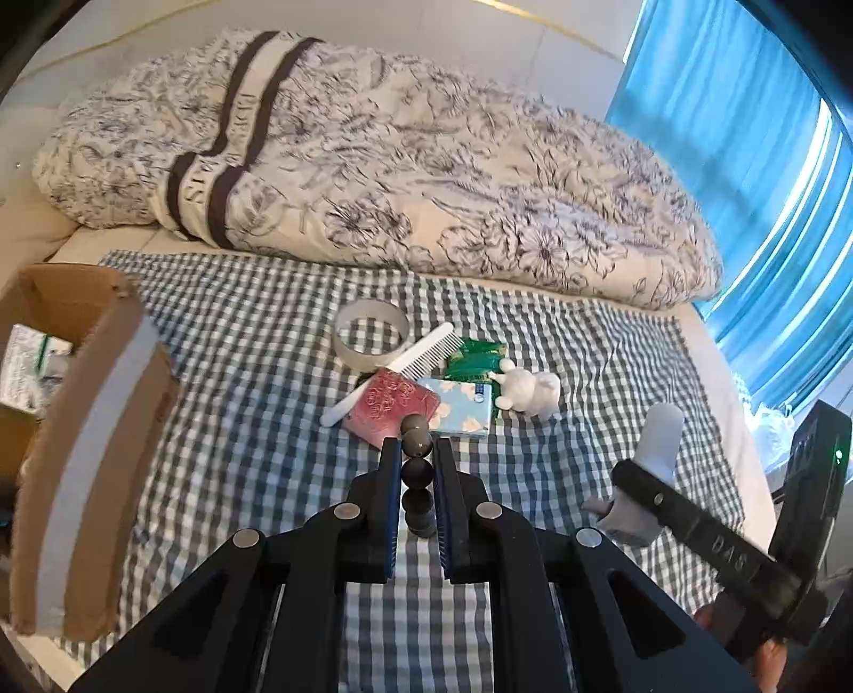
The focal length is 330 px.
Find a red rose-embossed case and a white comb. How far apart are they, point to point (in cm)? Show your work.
Red rose-embossed case: at (392, 408), depth ≈ 29.5 cm
White comb: at (413, 356), depth ≈ 34.0 cm
Offset in the image plane ≈ 5.1 cm
Depth offset = 34.0 − 29.5 = 4.5 cm
Distance = √(offset in the image plane² + depth offset²) = √(5.1² + 4.5²) = 6.8 cm
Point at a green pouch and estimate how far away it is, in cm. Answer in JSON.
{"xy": [474, 360], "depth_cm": 34.5}
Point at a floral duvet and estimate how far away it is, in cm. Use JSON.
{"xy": [400, 176], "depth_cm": 44.1}
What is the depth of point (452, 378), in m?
0.34
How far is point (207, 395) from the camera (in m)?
0.28
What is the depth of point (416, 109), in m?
0.51
